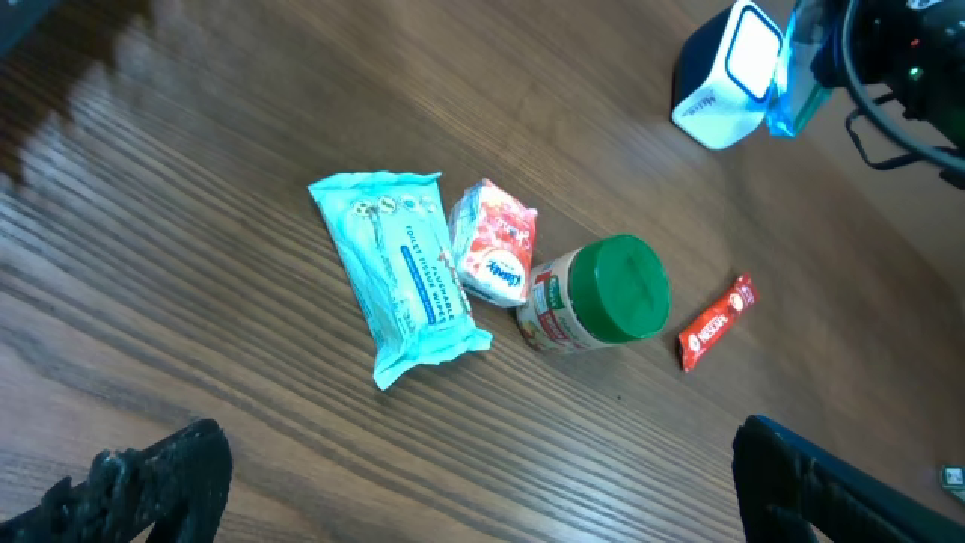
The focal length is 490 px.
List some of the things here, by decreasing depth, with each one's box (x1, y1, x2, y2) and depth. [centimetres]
white and navy box: [672, 0, 783, 149]; 48.1 cm
red candy wrapper: [679, 275, 757, 371]; 43.1 cm
red and white packet: [449, 179, 537, 308]; 31.6 cm
green lid jar: [517, 234, 671, 353]; 28.9 cm
light blue wipes packet: [309, 172, 492, 391]; 28.1 cm

